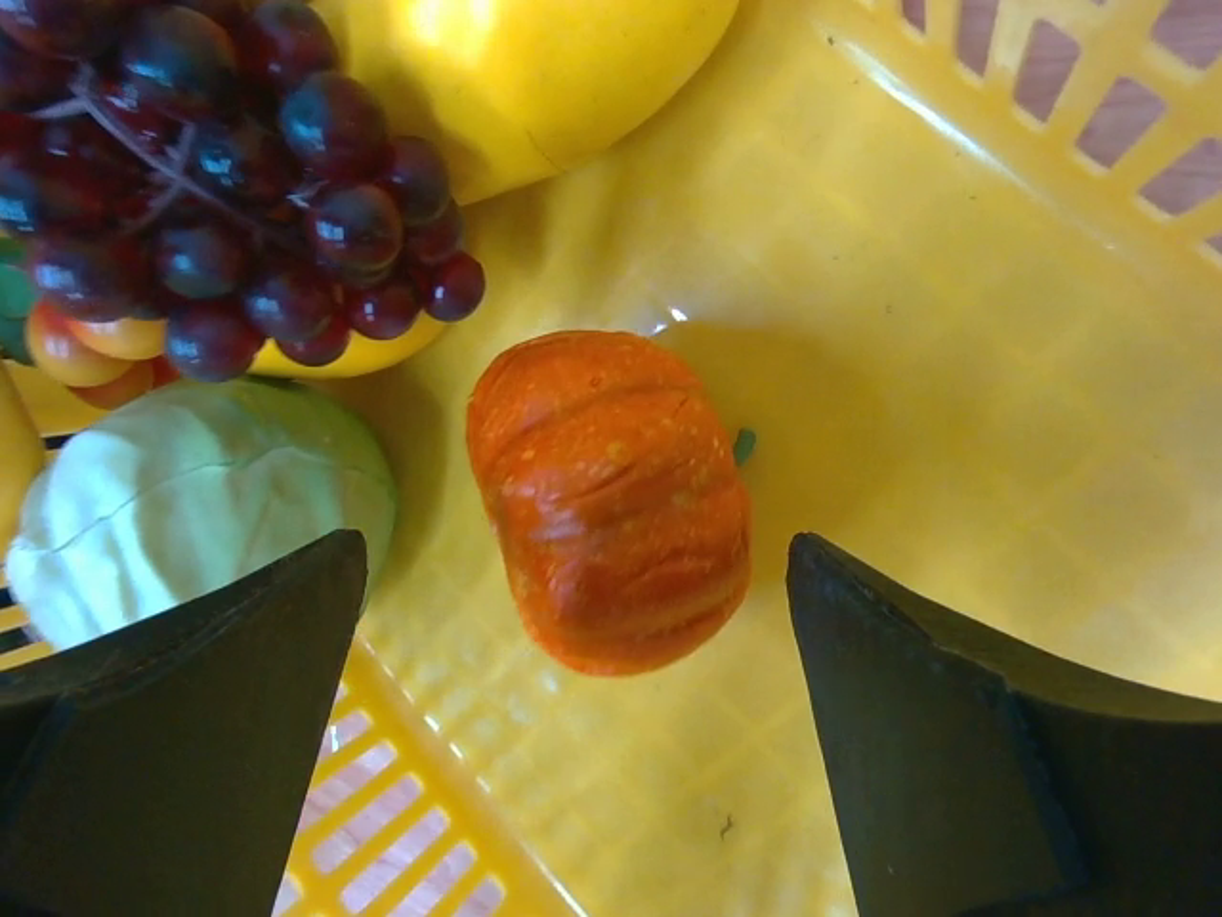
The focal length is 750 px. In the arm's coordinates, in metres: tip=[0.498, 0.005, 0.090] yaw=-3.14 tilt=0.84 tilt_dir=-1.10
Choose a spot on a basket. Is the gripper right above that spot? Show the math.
Basket: pixel (923, 228)
Going straight down, the gripper lands at: (573, 551)
Offset right in the image ≈ 0.057 m
Offset up in the image ≈ 0.068 m
Image right, in the arm's axes = (cos(yaw), sin(yaw)) = (cos(-3.14), sin(-3.14)) = (-1.000, -0.002)
Image up, in the arm's axes = (-sin(yaw), cos(yaw)) = (0.002, -1.000)
Move = offset right × image right + offset up × image up = 0.057 × (-1.000, -0.002) + 0.068 × (0.002, -1.000) = (-0.057, -0.068) m
Target = tip + move = (0.498, 0.005) + (-0.057, -0.068) = (0.441, -0.063) m
Distance to move = √((-0.057)² + (-0.068)²) = 0.089 m
Lined up (within 0.02 m)? 0.089 ≥ 0.02, so no
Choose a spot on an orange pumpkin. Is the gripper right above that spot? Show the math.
Orange pumpkin: pixel (617, 505)
Going straight down, the gripper lands at: (573, 551)
Offset right in the image ≈ 0.011 m
Offset up in the image ≈ 0.012 m
Image right, in the arm's axes = (cos(yaw), sin(yaw)) = (cos(-3.14), sin(-3.14)) = (-1.000, -0.002)
Image up, in the arm's axes = (-sin(yaw), cos(yaw)) = (0.002, -1.000)
Move = offset right × image right + offset up × image up = 0.011 × (-1.000, -0.002) + 0.012 × (0.002, -1.000) = (-0.011, -0.012) m
Target = tip + move = (0.498, 0.005) + (-0.011, -0.012) = (0.487, -0.007) m
Distance to move = √((-0.011)² + (-0.012)²) = 0.016 m
Lined up (within 0.02 m)? 0.016 < 0.02, so yes
